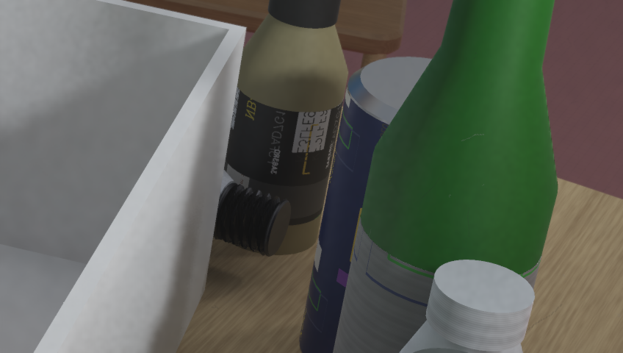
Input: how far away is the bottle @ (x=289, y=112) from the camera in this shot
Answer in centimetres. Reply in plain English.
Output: Its depth is about 74.8 centimeters.
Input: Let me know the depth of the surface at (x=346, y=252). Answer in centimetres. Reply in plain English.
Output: About 66.6 centimeters from the camera.
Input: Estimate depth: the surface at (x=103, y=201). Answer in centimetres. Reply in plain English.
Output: It's roughly 72.6 centimeters from the lens.
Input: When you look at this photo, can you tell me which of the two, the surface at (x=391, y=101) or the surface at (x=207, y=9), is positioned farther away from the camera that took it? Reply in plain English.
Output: That's the surface at (x=207, y=9).
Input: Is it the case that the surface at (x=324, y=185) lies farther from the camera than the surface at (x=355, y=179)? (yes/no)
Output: Yes.
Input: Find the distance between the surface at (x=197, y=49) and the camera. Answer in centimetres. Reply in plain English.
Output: It's 69.1 centimeters away.
